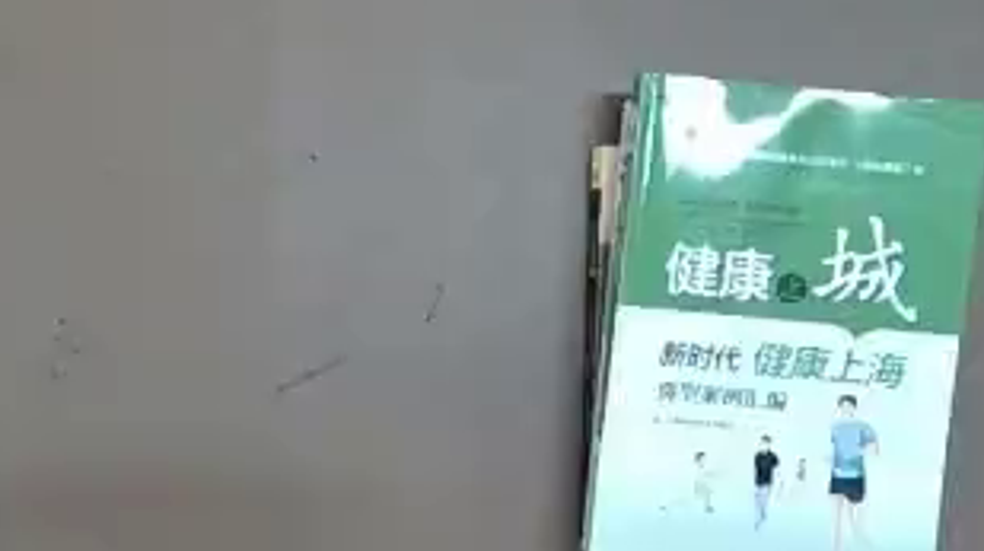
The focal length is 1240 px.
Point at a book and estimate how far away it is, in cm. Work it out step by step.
Location: (784, 237)
Endpoints: (597, 312), (956, 347)
Size in pixels = sqrt((956 - 597)^2 + (347 - 312)^2) = 361 px
Real size: about 17.4 cm
Depth = focal length * real size / size in pixels = 1240 * 17.4 / 361 = 59.8 cm
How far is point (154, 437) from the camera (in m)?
0.647
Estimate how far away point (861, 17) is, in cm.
62.7
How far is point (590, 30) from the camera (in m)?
0.628
